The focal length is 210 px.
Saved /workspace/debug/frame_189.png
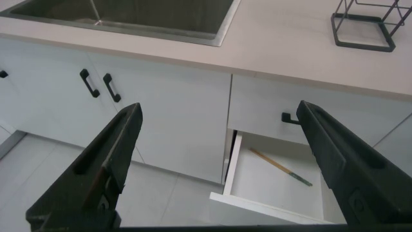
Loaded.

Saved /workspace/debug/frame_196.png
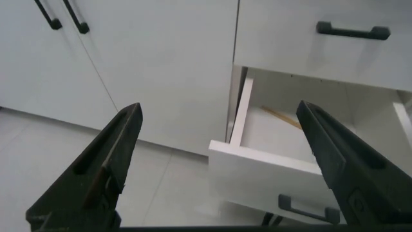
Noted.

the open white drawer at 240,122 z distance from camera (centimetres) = 39
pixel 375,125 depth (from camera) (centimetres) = 44
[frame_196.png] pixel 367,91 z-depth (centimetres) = 48
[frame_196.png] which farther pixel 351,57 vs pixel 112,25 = pixel 112,25
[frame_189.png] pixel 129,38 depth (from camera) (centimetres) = 47
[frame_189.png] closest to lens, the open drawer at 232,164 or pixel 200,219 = open drawer at 232,164
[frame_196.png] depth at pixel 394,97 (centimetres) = 40
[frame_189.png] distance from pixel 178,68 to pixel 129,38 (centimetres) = 14
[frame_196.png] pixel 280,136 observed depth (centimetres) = 51
